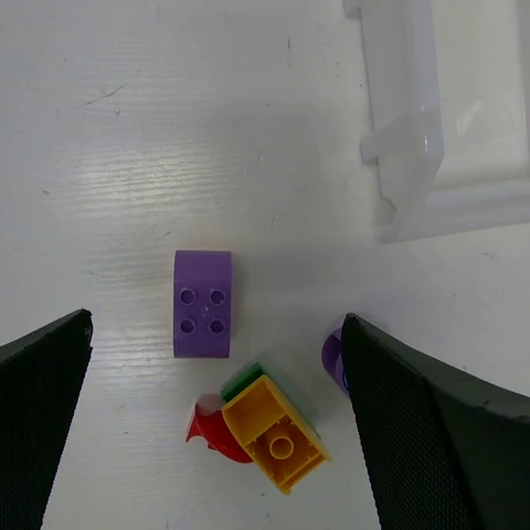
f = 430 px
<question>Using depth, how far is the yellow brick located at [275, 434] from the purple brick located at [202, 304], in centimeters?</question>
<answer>8.1</answer>
